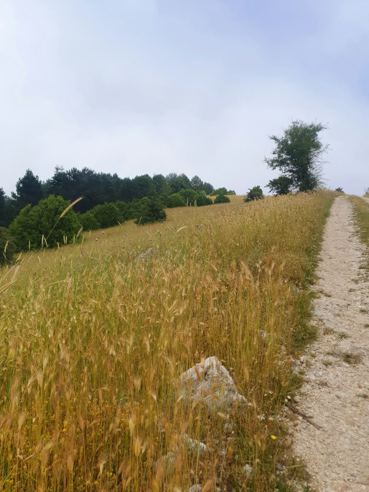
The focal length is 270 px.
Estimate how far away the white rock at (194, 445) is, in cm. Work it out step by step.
Edges: (182, 439), (206, 450)
True size ≈ 15.3 cm
Size in pixels = √((206 − 182)² + (450 − 439)²) = 26 px
Depth = focal length × true size ÷ size in pixels = 270 × 15.3 ÷ 26 = 158.9 cm
